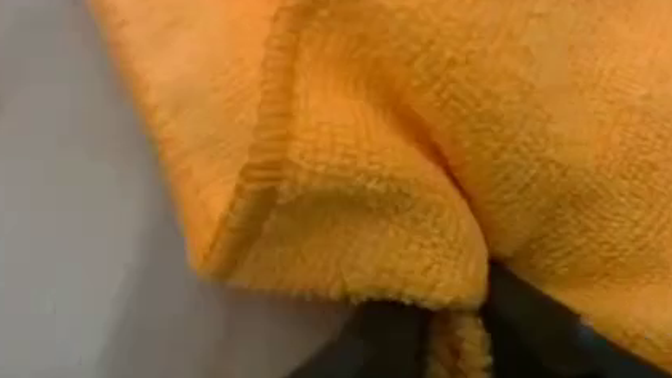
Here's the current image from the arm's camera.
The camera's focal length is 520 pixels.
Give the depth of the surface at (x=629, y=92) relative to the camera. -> around 8.9 cm
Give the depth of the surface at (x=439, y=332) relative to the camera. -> around 8.4 cm
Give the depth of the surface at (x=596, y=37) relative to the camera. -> around 9.3 cm
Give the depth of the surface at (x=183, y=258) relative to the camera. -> around 9.4 cm
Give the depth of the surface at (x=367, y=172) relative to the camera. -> around 8.0 cm
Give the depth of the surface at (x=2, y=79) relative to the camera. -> around 9.8 cm
